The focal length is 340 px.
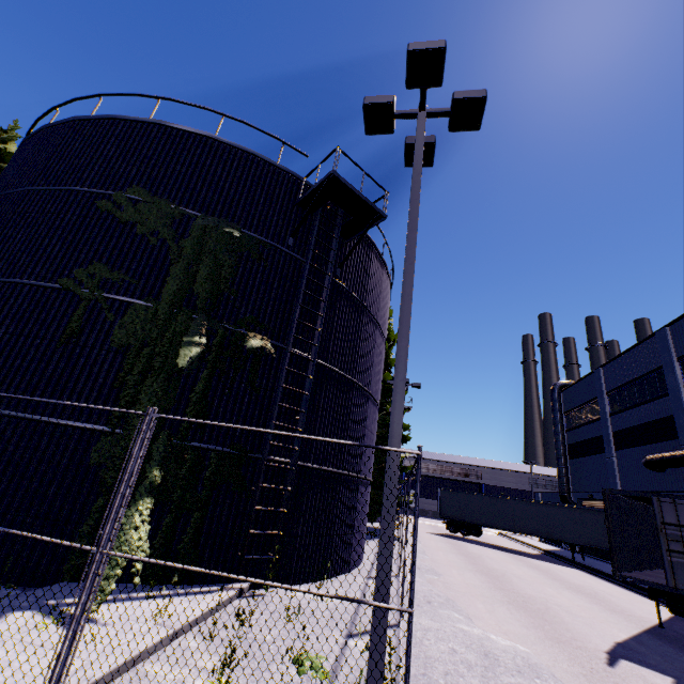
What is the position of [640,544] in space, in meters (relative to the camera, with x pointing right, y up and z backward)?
(10.48, -7.11, -12.00)

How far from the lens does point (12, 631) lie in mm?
4613

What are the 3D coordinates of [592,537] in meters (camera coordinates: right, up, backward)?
(16.66, -12.97, -22.73)

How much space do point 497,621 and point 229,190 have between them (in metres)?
14.3

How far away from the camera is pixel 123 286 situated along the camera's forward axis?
870 cm

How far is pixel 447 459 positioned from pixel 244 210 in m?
59.1

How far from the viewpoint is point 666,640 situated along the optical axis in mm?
9664

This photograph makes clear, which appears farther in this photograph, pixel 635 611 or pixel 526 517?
pixel 526 517

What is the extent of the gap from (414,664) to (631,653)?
6.57 m

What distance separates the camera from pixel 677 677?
7266mm

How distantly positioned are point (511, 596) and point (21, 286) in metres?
17.5

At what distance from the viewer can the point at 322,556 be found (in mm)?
9898

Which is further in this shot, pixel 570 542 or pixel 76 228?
pixel 570 542

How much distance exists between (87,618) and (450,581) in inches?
500

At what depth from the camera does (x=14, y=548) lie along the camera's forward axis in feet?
21.4

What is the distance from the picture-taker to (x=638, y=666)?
7.52m

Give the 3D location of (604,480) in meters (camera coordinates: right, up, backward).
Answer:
(21.48, -11.33, -28.00)

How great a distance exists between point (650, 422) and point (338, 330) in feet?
81.4

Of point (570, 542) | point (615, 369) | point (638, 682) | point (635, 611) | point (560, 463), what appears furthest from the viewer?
point (560, 463)

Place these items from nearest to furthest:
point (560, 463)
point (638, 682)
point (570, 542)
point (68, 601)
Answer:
point (68, 601)
point (638, 682)
point (570, 542)
point (560, 463)

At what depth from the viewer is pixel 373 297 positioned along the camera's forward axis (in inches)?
564

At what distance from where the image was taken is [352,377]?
40.0 feet

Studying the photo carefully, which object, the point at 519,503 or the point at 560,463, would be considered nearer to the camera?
the point at 519,503
